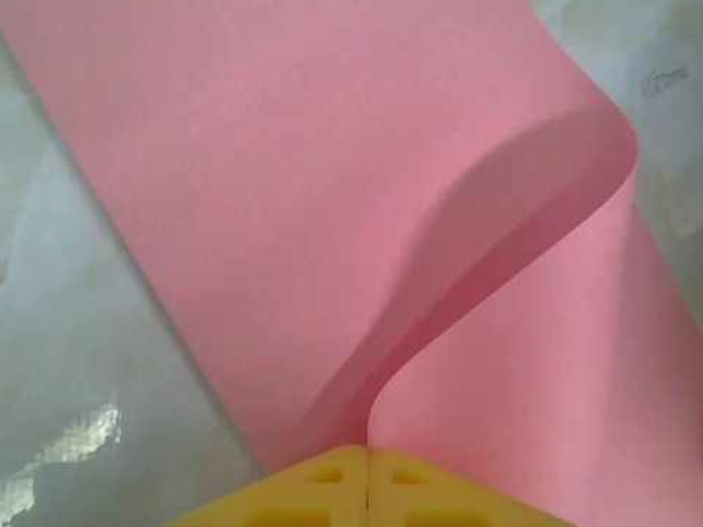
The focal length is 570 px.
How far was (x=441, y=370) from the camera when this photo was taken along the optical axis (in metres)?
0.108

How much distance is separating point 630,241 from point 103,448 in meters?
0.111

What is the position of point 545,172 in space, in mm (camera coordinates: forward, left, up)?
(117, -40, 19)

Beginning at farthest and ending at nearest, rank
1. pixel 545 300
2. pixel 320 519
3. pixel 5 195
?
1. pixel 545 300
2. pixel 5 195
3. pixel 320 519

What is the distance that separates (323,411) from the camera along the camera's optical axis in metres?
0.103

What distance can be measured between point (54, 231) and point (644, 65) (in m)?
0.126

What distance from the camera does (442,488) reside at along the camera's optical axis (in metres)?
0.075

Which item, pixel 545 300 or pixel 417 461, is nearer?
pixel 417 461

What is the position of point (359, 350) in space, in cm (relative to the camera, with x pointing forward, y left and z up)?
(10.5, -0.2, -1.6)

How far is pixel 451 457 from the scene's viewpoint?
10.6 cm

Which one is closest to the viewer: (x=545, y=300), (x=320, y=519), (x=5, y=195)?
(x=320, y=519)

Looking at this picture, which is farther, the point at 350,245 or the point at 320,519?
the point at 350,245

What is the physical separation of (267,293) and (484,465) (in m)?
0.053

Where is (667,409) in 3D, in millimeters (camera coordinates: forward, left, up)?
(120, -68, -32)

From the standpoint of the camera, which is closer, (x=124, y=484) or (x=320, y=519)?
(x=320, y=519)

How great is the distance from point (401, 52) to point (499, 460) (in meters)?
0.082

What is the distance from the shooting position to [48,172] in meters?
0.095

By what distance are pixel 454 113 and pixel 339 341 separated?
5.1 centimetres

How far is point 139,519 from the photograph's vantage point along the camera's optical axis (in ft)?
0.308

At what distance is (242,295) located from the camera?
0.101 meters

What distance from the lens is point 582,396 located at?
0.113 metres

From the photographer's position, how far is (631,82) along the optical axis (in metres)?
0.125

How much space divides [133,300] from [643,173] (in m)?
0.108
